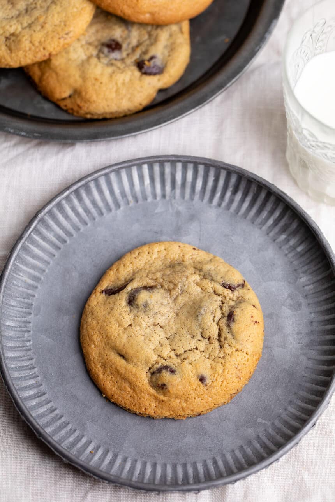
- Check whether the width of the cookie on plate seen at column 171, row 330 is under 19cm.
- Yes
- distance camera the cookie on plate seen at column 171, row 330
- 41.8cm
